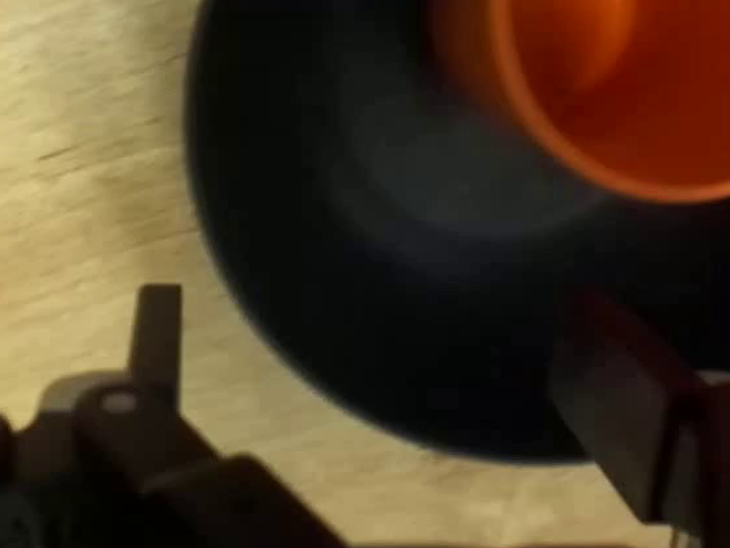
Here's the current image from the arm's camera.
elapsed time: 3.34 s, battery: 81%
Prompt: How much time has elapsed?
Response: 3.34 s

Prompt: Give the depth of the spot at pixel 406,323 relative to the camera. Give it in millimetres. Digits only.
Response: 275

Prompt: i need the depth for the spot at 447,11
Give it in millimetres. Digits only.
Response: 242

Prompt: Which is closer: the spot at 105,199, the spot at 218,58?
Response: spot at 218,58

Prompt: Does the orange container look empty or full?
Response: It looks empty

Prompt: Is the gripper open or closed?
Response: Open

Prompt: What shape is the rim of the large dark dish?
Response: Round

